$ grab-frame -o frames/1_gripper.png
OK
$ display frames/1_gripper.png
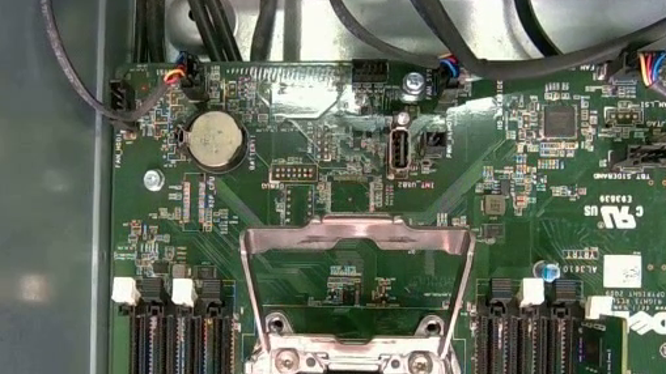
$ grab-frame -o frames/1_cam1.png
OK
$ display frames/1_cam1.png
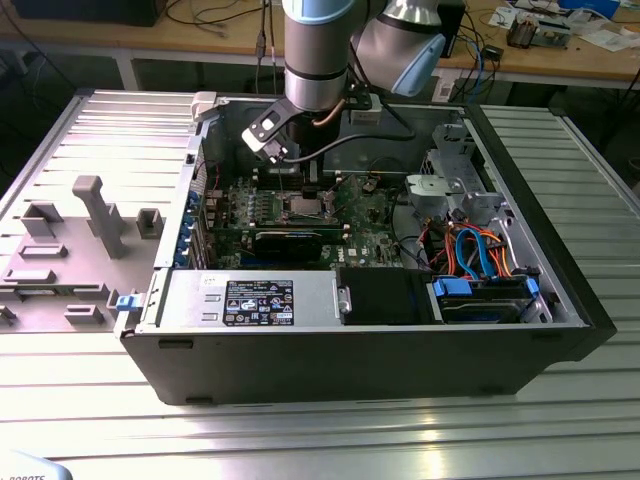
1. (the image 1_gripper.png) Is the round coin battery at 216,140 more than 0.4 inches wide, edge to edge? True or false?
True
